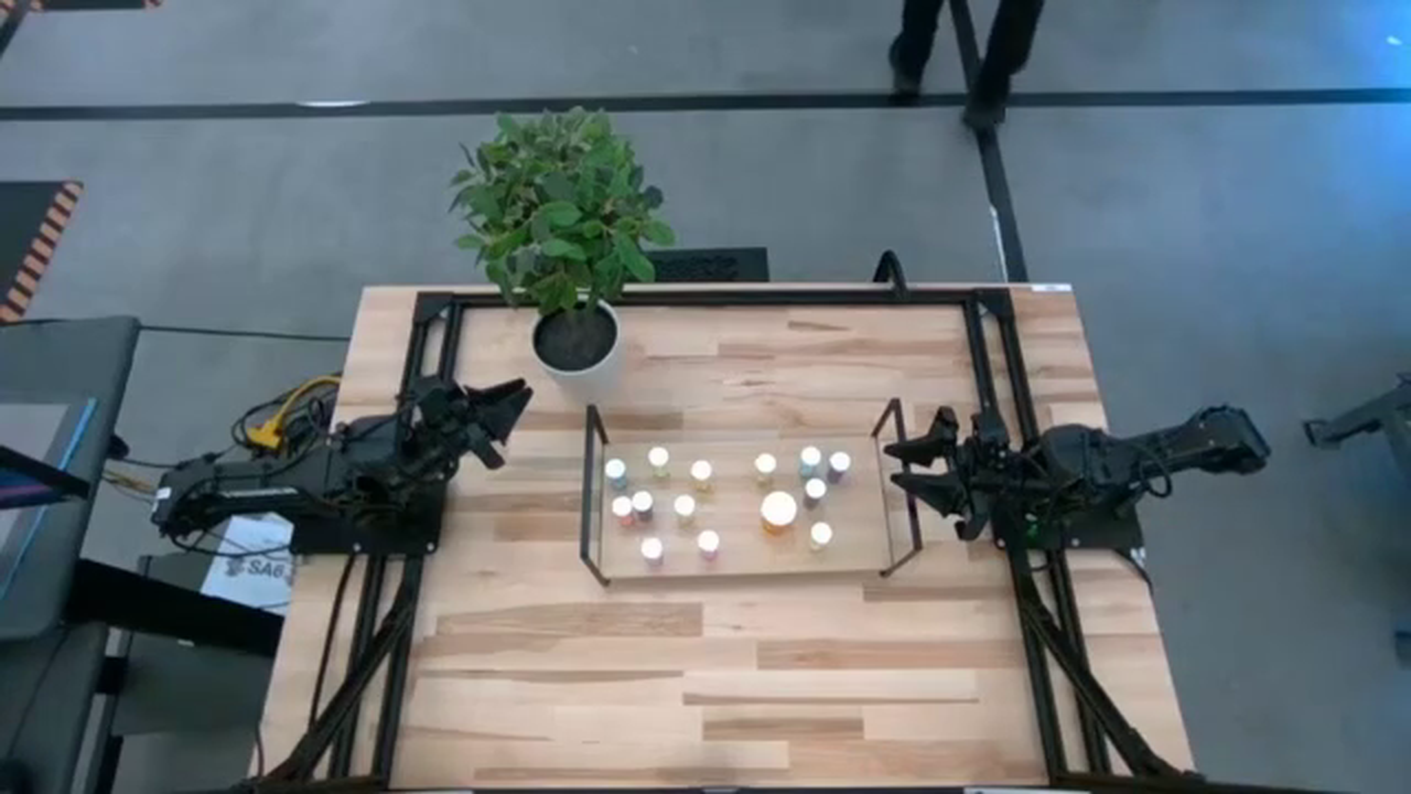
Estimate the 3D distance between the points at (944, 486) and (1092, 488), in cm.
17.1
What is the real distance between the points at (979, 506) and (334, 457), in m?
0.761
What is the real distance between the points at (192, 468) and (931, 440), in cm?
90.6
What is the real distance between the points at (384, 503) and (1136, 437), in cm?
94.8
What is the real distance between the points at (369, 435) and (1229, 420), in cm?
102.7
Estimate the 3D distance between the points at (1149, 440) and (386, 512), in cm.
96.5
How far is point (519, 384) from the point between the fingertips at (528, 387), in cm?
1.7
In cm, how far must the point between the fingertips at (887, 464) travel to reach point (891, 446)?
2.7
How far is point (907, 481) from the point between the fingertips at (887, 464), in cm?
3.7
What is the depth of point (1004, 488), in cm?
83.7
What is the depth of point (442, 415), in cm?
85.1
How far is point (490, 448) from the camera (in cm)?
82.3
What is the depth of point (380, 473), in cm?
81.0
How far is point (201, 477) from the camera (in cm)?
85.0
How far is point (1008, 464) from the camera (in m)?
0.793
